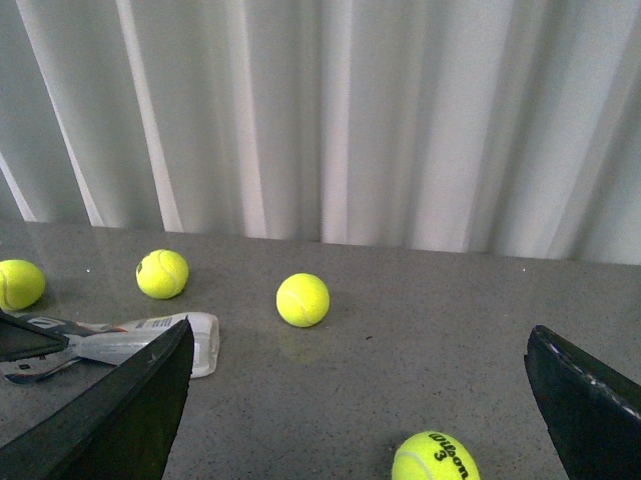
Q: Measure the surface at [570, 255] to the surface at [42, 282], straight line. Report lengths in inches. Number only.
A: 32.8
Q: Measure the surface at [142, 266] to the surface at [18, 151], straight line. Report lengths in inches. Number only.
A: 15.0
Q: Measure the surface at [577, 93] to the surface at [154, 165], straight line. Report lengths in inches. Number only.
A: 25.4
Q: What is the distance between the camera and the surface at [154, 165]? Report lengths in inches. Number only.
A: 26.2
